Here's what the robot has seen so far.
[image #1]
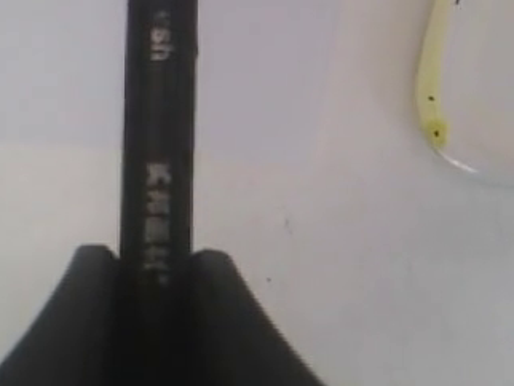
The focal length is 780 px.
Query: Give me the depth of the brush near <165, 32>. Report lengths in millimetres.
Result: 105
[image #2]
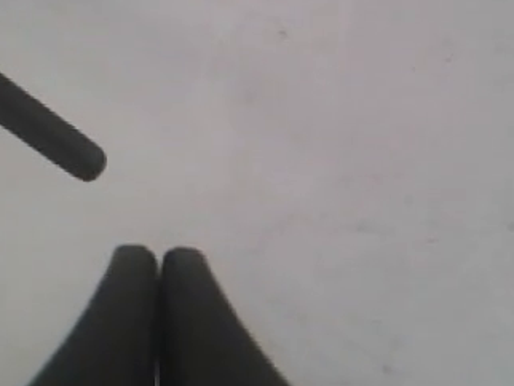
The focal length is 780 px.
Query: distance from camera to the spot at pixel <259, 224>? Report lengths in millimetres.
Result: 213
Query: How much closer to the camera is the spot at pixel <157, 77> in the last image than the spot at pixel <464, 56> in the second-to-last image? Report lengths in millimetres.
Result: 42
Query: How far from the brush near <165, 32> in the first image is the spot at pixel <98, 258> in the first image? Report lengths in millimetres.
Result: 36
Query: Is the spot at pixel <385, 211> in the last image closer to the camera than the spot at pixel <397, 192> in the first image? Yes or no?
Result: Yes.
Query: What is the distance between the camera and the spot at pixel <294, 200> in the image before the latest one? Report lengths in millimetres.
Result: 246
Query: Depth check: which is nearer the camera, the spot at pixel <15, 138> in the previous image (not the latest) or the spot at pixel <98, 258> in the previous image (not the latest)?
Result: spot at pixel <98, 258> in the previous image (not the latest)
